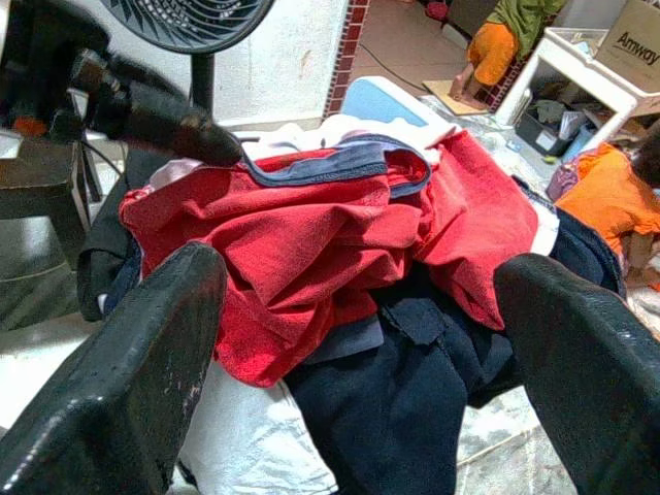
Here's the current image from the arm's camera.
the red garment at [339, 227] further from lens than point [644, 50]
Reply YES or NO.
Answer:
NO
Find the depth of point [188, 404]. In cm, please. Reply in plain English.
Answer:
Looking through the camera, point [188, 404] is about 8.1 centimetres away.
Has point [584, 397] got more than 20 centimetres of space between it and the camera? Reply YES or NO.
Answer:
NO
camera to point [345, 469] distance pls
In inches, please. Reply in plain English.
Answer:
From the lens, point [345, 469] is about 11.4 inches away.
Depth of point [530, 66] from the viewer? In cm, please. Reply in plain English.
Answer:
The estimated depth of point [530, 66] from the camera is 157.0 centimetres.
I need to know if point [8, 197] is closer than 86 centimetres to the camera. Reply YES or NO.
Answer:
YES
